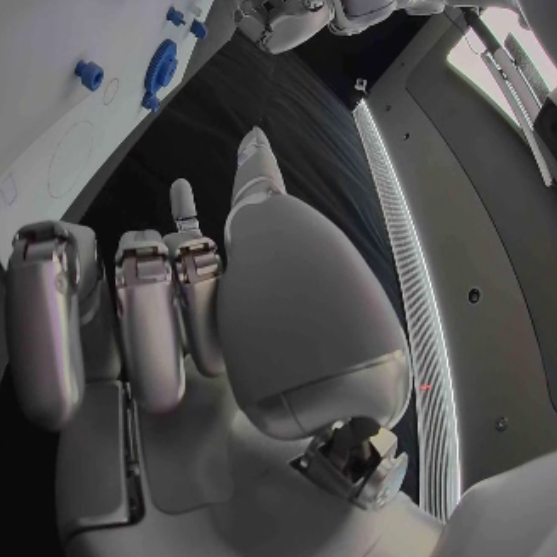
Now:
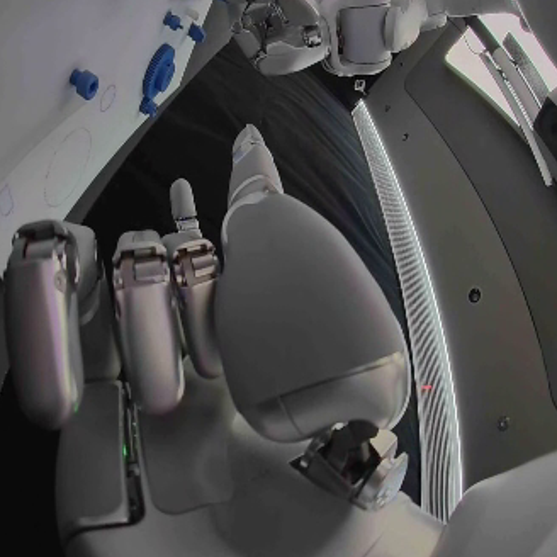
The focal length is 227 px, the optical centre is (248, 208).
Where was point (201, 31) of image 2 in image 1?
[203, 27]
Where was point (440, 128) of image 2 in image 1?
[441, 128]
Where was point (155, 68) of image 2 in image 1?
[157, 63]
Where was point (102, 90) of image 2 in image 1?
[106, 83]
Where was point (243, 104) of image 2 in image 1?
[244, 102]
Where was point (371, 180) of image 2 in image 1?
[371, 180]
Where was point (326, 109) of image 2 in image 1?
[327, 108]
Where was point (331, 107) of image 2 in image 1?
[333, 106]
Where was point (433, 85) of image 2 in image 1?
[435, 85]
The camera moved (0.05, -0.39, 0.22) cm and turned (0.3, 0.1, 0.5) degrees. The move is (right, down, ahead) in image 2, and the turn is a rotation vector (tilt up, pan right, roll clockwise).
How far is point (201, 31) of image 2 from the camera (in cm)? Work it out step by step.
In image 1: (203, 27)
Lens distortion: too large to triangulate
Depth ≈ 29.8 cm
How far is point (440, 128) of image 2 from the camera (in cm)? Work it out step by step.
In image 1: (441, 128)
Lens distortion: too large to triangulate
Depth ≈ 164.9 cm
